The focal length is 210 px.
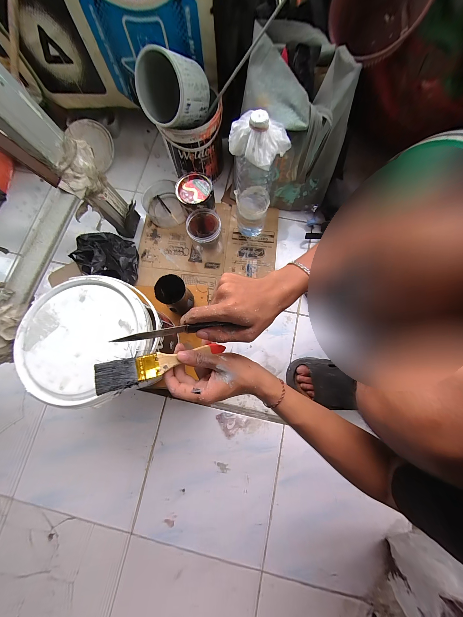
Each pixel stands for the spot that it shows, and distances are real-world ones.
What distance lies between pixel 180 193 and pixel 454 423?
0.642m

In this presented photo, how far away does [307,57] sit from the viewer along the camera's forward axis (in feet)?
1.415

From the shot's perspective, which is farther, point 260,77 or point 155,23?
point 155,23

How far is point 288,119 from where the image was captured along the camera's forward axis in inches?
17.26

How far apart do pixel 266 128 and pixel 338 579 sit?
909mm

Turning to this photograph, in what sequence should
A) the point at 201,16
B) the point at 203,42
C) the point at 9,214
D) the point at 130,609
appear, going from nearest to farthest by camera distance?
1. the point at 130,609
2. the point at 201,16
3. the point at 203,42
4. the point at 9,214

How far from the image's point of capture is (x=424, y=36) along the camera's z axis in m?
0.434

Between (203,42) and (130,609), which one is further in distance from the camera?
(203,42)

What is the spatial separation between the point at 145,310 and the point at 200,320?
10.8 cm

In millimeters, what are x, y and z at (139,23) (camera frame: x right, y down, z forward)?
(-226, -699, 518)

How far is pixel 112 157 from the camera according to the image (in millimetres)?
738

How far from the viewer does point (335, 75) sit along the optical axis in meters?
0.437

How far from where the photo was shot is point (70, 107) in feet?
2.292

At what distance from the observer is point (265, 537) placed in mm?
475

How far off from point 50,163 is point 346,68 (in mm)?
622

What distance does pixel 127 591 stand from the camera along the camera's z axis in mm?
451

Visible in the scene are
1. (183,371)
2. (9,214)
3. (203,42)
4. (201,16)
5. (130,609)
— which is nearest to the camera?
(183,371)

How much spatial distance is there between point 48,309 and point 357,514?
726mm

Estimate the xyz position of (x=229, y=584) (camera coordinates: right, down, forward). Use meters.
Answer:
(-0.004, 0.595, 0.455)

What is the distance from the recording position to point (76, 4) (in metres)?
0.504

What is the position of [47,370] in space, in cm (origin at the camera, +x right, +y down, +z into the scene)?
(-24.0, 8.0, 27.6)

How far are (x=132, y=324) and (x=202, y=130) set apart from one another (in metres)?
0.554
